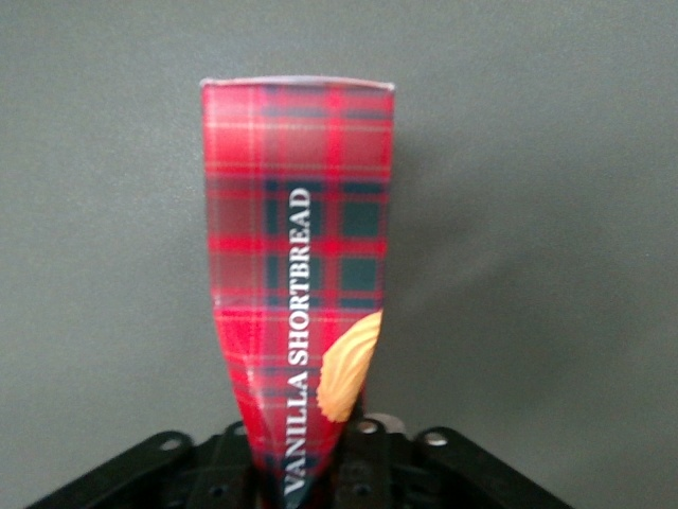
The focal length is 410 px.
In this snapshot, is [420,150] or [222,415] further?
[222,415]

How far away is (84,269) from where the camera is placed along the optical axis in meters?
0.20

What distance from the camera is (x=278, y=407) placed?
0.10m

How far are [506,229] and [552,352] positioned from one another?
0.221 ft

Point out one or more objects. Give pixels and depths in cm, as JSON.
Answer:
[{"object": "box", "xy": [301, 276], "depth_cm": 9.4}]

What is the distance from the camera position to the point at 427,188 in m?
0.19

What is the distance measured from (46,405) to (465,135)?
0.25m

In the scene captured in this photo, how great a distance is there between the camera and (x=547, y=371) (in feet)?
0.67

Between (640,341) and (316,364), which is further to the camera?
(640,341)

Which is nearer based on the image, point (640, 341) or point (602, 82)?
point (602, 82)

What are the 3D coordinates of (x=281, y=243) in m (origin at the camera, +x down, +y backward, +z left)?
(-0.004, -0.092, 0.014)

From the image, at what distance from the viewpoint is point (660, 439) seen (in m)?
0.21

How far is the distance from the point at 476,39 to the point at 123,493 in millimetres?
202

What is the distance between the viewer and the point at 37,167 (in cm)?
18.7

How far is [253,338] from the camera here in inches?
3.76

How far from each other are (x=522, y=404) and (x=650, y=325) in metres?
0.07

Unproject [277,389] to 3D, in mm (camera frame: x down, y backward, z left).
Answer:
(31, -97, 15)

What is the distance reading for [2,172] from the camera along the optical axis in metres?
0.19
